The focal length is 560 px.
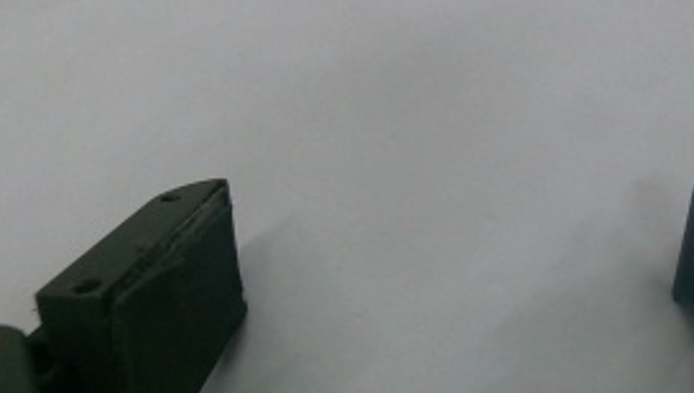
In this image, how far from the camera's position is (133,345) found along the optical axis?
6.6 cm

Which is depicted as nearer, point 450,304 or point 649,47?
point 450,304

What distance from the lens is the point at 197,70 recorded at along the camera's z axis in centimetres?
13.1

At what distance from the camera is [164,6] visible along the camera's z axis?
0.14 m

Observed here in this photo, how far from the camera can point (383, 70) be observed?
12.6 cm

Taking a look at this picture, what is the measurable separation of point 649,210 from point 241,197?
82 mm

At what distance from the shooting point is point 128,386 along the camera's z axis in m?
0.07

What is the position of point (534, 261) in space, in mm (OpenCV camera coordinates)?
(36, 12, 102)

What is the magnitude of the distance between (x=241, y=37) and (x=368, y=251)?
0.203 ft

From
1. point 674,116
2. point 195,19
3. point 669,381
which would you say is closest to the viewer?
point 669,381

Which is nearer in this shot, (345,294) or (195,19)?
(345,294)

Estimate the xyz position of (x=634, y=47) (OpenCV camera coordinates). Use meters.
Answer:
(0.067, -0.035, 0.122)

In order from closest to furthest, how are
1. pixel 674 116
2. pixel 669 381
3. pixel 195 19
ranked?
pixel 669 381 → pixel 674 116 → pixel 195 19

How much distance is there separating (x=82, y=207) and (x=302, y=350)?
5.4cm

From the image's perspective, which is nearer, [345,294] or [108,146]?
[345,294]

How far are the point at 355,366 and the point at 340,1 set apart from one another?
3.40 inches

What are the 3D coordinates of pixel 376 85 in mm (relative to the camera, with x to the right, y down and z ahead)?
(7, -25, 124)

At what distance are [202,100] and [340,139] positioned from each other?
1.26 inches

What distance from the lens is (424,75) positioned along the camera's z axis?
12.4 cm

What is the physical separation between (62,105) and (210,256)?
0.224ft

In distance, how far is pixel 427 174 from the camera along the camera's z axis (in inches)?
4.44

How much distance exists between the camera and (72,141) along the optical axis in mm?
125

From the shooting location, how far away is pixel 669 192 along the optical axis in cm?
10.5
